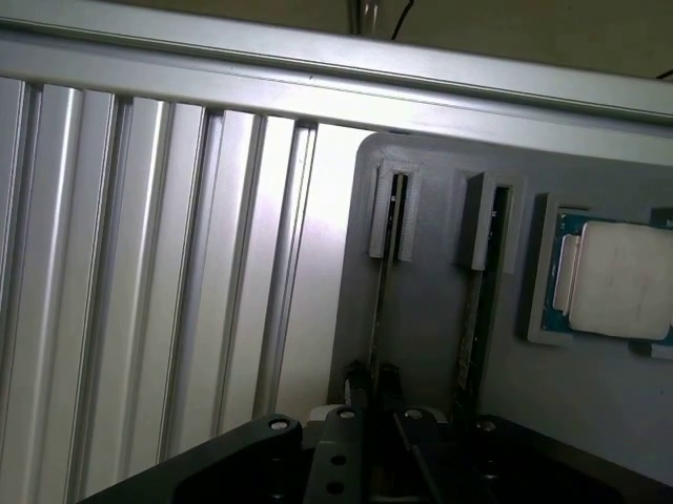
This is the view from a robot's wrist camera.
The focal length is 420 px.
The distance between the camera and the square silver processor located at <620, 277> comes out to 15.6 centimetres.
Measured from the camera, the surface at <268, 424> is 10.0 centimetres away.
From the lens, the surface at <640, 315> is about 15.7 centimetres away.
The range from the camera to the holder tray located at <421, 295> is 17.2 centimetres.
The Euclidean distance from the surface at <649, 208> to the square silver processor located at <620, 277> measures 3.6 centimetres.
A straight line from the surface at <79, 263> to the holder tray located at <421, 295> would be 15.0 centimetres long.
